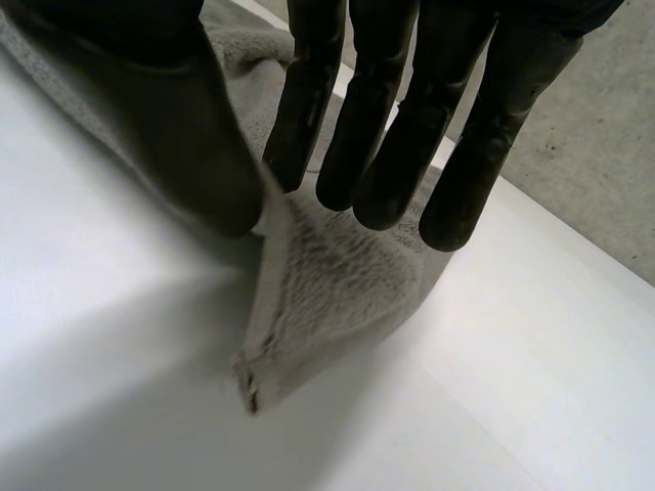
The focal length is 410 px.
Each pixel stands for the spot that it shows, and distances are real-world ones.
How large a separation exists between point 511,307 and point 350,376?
0.147 metres

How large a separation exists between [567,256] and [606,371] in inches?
8.83

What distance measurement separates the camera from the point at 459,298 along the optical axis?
247mm

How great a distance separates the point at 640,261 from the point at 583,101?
0.797 ft

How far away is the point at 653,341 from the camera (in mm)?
366

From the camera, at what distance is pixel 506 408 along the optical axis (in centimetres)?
19.6

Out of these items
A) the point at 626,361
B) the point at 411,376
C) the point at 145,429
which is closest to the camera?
the point at 145,429

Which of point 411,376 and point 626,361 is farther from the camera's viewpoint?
point 626,361

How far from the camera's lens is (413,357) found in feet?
0.636

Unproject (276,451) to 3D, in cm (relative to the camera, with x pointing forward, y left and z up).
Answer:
(13.6, 1.6, -7.1)

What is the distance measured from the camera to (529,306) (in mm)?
277

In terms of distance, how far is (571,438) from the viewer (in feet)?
0.659

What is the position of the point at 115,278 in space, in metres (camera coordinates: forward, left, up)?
(0.158, 0.082, -0.014)

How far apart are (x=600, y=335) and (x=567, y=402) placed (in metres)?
0.117

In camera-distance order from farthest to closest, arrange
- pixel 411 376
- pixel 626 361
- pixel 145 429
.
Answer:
pixel 626 361 > pixel 411 376 > pixel 145 429

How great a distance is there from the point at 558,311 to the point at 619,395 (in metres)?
0.065

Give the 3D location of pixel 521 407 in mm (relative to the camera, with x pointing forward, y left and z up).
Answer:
(200, -99, -83)

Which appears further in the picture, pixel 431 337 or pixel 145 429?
pixel 431 337

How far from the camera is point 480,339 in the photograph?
0.740ft

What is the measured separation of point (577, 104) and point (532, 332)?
0.475 metres

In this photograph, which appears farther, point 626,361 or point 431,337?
point 626,361

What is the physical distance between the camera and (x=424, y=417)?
170 millimetres

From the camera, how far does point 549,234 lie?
499 mm
